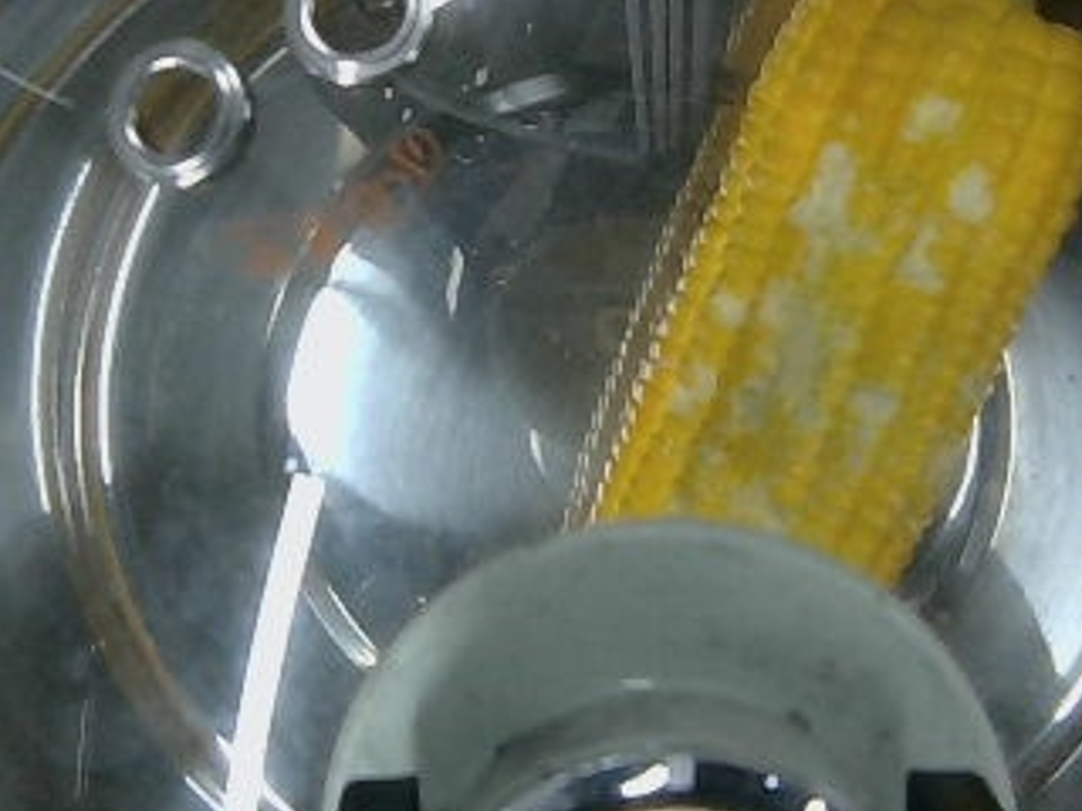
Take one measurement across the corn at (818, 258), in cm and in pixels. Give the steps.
Real size: about 4.7 cm
Endpoints: (708, 208), (1007, 344)
Apparent size = sqrt((1007 - 708)^2 + (344 - 208)^2) = 328 px
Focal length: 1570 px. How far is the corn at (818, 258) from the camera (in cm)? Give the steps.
Distance = focal length * real size / apparent size = 1570 * 4.7 / 328 = 22.5 cm
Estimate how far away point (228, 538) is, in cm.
28.7
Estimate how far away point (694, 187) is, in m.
0.28
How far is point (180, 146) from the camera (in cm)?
24.5
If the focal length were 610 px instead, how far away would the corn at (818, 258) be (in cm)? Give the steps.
Distance = focal length * real size / apparent size = 610 * 4.7 / 328 = 8.7 cm
